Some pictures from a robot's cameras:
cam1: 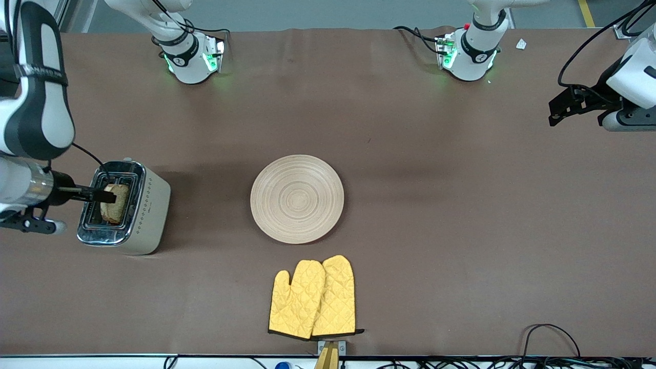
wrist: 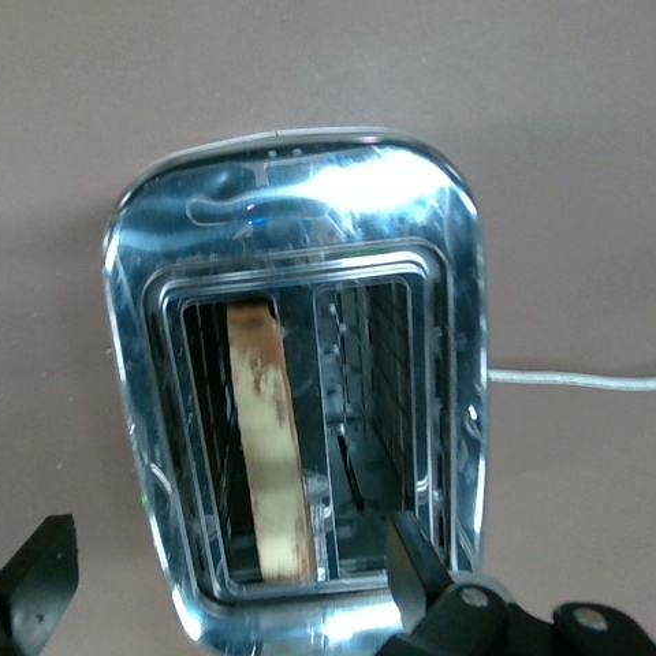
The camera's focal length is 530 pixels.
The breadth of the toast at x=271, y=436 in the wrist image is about 0.9 inches.
